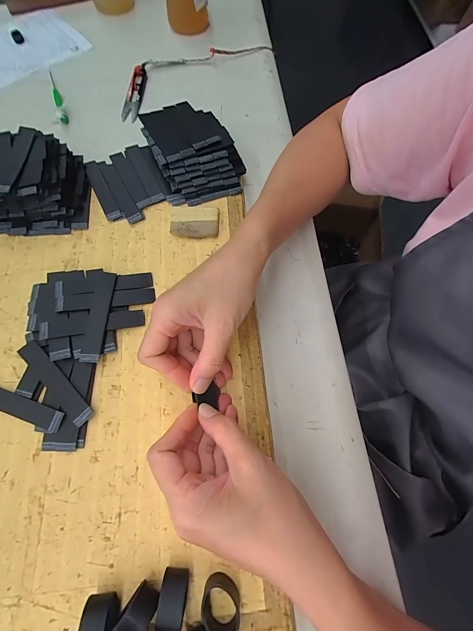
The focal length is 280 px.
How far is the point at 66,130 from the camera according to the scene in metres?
0.40

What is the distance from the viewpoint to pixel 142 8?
497 millimetres

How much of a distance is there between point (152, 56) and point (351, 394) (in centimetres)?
63.2

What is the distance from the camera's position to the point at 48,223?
1.028 ft

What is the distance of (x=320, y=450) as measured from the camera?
0.25 meters

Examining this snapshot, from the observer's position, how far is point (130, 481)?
0.762 ft

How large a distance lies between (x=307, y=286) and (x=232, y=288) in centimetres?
12.0

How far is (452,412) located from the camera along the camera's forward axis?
21.5cm

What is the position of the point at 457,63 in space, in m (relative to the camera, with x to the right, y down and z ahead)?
(0.159, -0.181, 0.199)

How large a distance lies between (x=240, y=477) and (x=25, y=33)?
73.6cm

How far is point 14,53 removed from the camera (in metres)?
0.45

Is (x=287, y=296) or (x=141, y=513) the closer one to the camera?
(x=141, y=513)

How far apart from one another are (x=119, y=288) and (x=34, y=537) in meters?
0.22

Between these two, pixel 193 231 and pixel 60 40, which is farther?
pixel 60 40

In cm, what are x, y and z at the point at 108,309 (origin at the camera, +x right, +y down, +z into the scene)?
(-12.6, -0.6, 27.5)

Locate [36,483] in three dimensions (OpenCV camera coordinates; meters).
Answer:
(-0.166, 0.140, 0.230)

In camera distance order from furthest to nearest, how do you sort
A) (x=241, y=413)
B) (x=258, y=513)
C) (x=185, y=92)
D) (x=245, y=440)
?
(x=185, y=92), (x=241, y=413), (x=245, y=440), (x=258, y=513)

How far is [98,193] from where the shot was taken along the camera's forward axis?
331mm

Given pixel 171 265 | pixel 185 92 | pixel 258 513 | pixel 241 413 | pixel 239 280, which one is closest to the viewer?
pixel 258 513

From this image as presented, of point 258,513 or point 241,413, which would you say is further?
point 241,413

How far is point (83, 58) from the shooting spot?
446mm

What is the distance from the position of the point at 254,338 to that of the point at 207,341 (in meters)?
0.07

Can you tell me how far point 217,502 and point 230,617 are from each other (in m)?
0.11
